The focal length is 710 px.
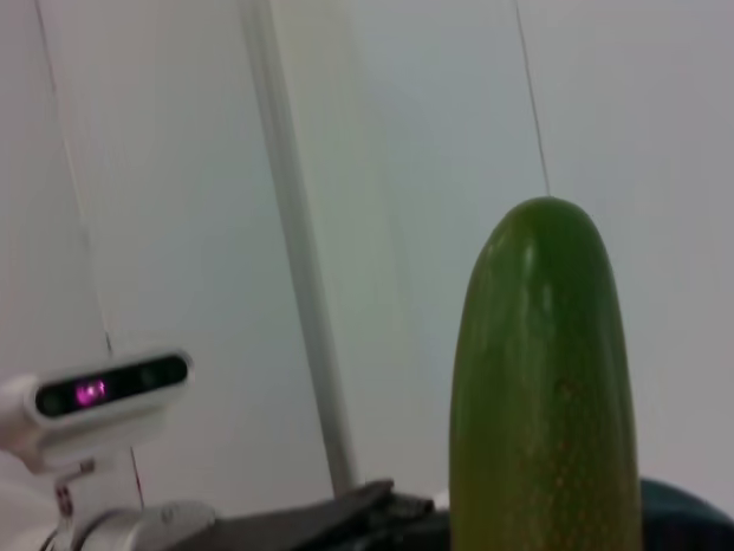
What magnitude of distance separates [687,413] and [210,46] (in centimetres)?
100.1

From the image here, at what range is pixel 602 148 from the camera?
575 mm

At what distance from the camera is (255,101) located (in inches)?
50.14

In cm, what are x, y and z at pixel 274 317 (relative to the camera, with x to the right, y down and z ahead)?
(-16.8, 7.7, 130.5)

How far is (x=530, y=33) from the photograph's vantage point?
2.055 ft

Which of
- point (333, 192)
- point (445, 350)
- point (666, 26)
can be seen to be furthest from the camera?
point (333, 192)

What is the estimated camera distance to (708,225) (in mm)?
496

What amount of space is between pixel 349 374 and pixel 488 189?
0.59 meters

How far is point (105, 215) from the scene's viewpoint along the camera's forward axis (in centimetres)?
122.4

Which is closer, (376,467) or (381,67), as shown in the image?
(381,67)

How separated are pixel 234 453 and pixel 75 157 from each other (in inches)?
22.91

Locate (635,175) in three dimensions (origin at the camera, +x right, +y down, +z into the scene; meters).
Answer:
(0.205, -0.076, 0.548)

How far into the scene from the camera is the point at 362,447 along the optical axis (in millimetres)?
1255

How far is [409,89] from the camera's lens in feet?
2.76

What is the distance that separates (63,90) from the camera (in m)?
1.20

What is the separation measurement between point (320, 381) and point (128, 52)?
664 millimetres

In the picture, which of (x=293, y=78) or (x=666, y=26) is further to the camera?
(x=293, y=78)

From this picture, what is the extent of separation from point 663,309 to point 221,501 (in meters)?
0.97

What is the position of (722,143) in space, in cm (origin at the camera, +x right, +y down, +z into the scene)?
(23.3, -8.7, 47.2)

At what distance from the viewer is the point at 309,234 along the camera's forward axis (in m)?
1.28

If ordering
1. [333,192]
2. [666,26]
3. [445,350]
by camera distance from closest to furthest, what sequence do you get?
[666,26] → [445,350] → [333,192]

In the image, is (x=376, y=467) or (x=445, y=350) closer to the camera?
(x=445, y=350)

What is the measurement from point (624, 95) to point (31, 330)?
1031 mm
